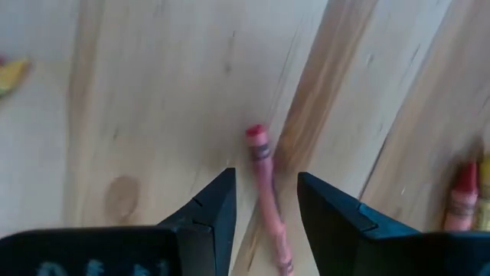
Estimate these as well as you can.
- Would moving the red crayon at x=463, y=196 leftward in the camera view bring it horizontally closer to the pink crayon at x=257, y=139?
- yes
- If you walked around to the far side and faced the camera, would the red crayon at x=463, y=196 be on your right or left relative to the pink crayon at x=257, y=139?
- left
